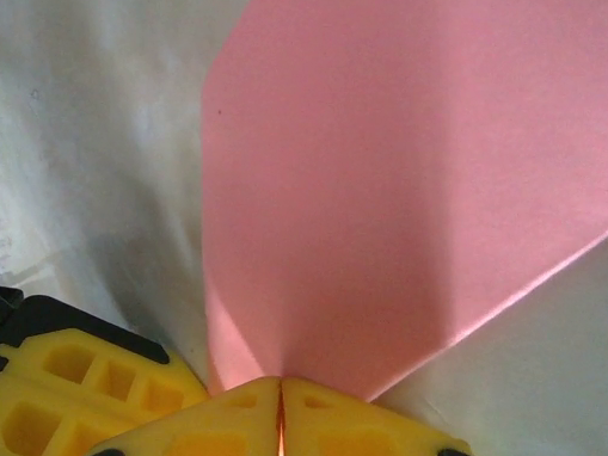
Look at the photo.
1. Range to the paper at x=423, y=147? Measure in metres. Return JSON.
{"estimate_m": 0.065}
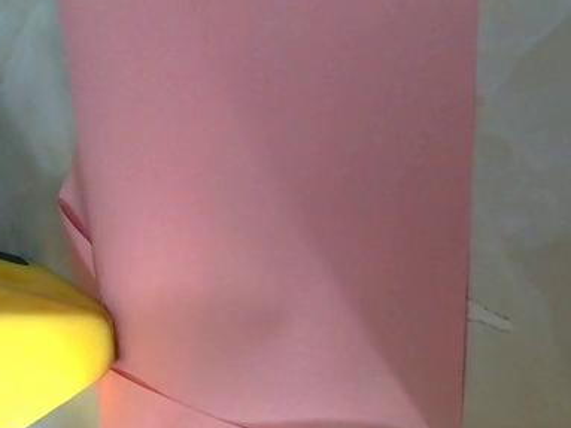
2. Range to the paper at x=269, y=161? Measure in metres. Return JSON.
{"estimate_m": 0.109}
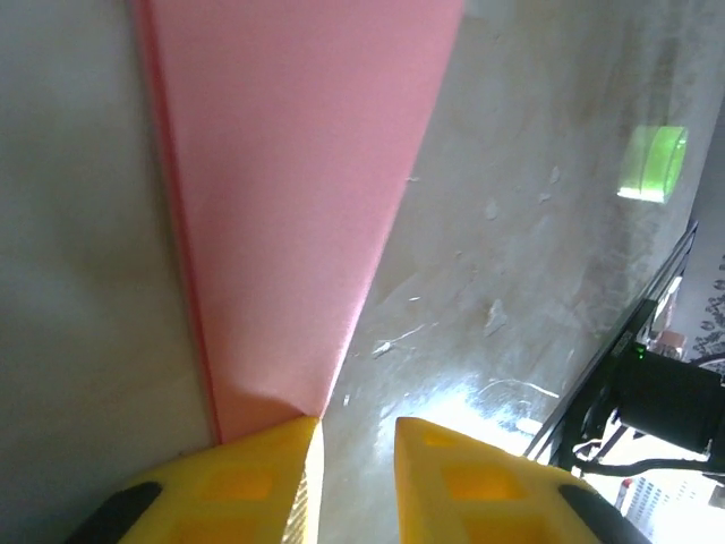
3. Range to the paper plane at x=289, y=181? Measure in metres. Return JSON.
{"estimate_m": 0.075}
